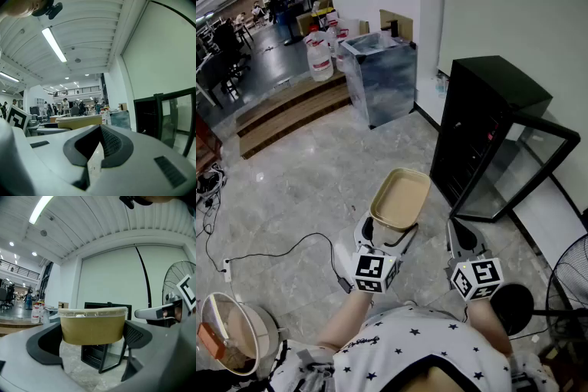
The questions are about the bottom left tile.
1. Could you estimate how far pixel (48, 261) is from the camera, in feet? Leave out the unit.
11.7
2. From pixel (134, 248), how far is pixel (54, 280), in feet? Leave out the unit.
10.2
3. Quick sanity check: pixel (55, 250) more than 2.3 feet out from the camera?
Yep.
4. For this image, determine the depth of pixel (37, 292). Give it in feet. Leave out the unit.
10.8
5. I want to know how far pixel (134, 248) is from the camera. Give it in feet. Leave out the unit.
3.8
